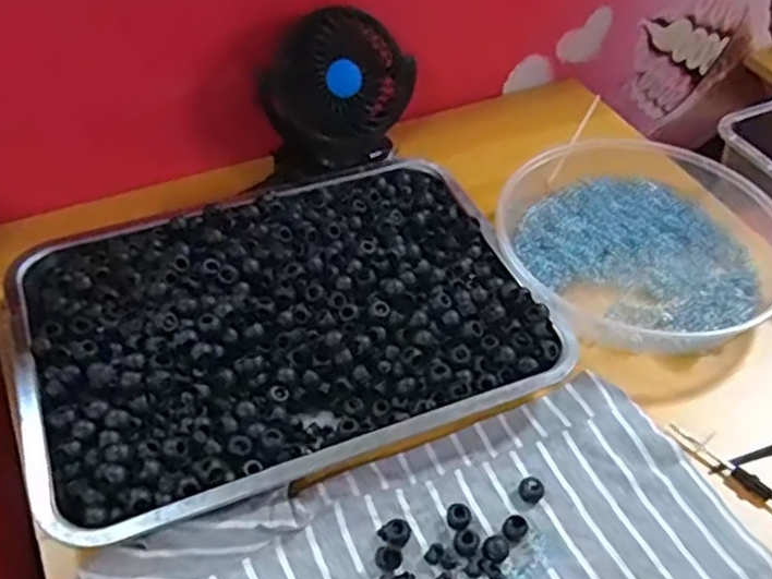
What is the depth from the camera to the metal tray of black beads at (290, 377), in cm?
52.2
